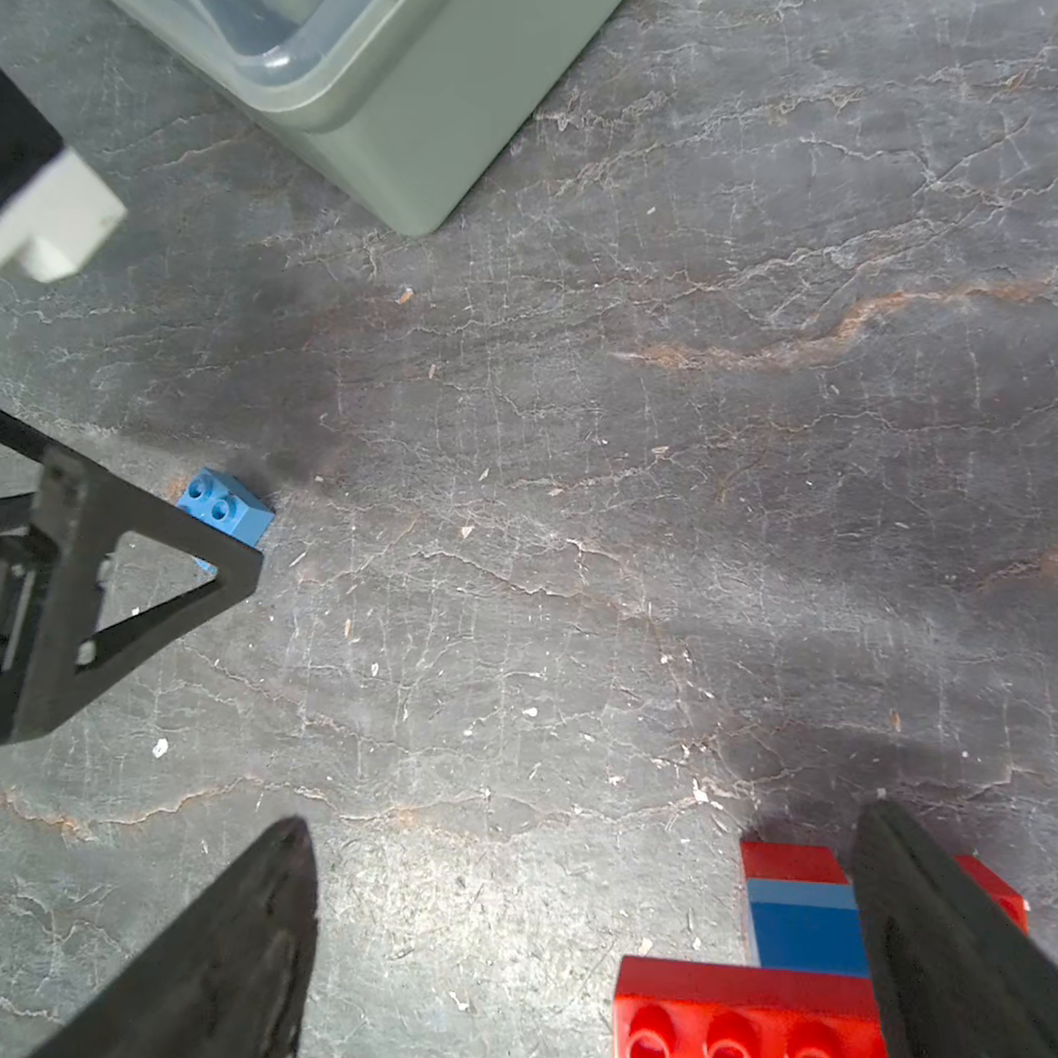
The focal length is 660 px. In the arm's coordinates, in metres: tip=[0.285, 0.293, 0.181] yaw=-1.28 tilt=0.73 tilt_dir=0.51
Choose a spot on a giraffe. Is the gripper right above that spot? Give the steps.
Giraffe: pixel (750, 1026)
Going straight down, the gripper lands at: (663, 750)
Offset right in the picture ≈ 0.025 m
Offset up in the picture ≈ -0.040 m
Picture right, in the arm's axes = (cos(yaw), sin(yaw)) = (cos(-1.28), sin(-1.28)) = (0.287, -0.958)
Picture up, in the arm's axes = (-sin(yaw), cos(yaw)) = (0.958, 0.287)
Move = offset right × picture right + offset up × picture up = 0.025 × (0.287, -0.958) + (-0.040) × (0.958, 0.287) = (-0.031, -0.035) m
Target = tip + move = (0.285, 0.293) + (-0.031, -0.035) = (0.254, 0.258) m
Length of the move = √((-0.031)² + (-0.035)²) = 0.047 m
Lined up (within 0.02 m)? 0.047 ≥ 0.02, so no
